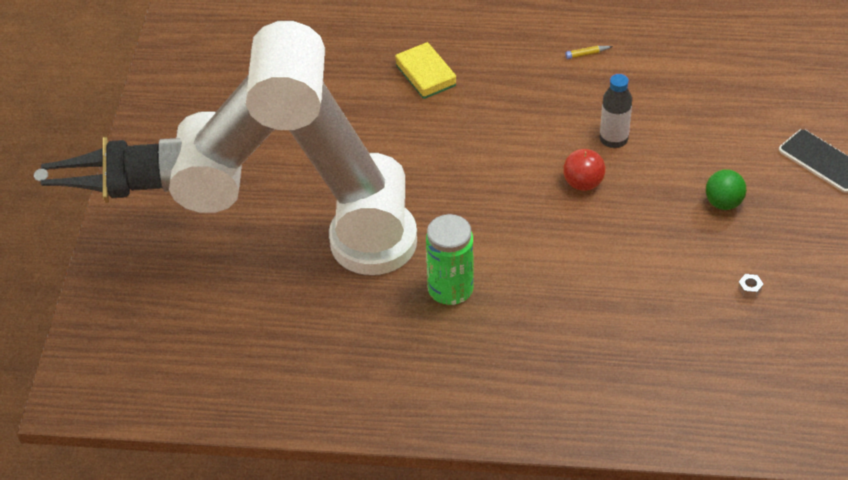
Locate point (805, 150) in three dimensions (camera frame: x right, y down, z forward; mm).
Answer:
(647, -152, 2660)

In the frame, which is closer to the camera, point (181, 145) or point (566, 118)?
point (181, 145)

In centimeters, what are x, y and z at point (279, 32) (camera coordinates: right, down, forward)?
(-20.9, -29.9, 226.3)

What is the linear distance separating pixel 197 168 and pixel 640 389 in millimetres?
748

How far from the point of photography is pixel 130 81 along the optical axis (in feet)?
9.281

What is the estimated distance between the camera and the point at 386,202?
2.427m

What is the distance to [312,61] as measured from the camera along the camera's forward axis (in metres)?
2.251

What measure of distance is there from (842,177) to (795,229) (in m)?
0.141

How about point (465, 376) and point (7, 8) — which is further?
point (7, 8)

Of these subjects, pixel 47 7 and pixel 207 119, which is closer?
pixel 207 119

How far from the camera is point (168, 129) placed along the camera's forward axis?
2747 millimetres

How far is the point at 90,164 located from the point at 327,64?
22.10 inches

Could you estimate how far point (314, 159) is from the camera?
2.361m

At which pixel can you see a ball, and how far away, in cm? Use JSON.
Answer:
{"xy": [726, 189], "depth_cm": 254.0}

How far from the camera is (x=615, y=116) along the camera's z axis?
8.627 feet

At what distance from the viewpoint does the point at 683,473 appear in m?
2.262

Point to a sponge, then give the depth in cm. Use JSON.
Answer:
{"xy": [425, 70], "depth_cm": 278.8}

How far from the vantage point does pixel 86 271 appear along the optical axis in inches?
99.99

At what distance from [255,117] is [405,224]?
15.02 inches
